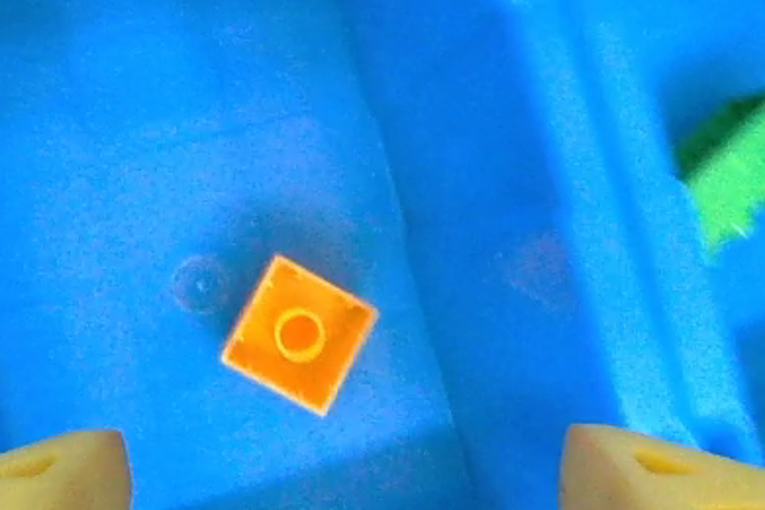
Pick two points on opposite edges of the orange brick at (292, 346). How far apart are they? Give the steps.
Actual size ≈ 3.2 cm
Opposite edges: (271, 387), (326, 283)
Apparent size = √((326 - 271)² + (387 - 283)²) = 118 px
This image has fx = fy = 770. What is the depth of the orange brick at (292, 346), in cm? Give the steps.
Depth = focal length × actual size / apparent size = 770 × 3.2 / 118 = 20.9 cm
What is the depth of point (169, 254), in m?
0.22
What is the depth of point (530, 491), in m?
0.18
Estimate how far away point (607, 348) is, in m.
0.13
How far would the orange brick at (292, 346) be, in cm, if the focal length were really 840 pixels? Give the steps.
Depth = focal length × actual size / apparent size = 840 × 3.2 / 118 = 22.8 cm
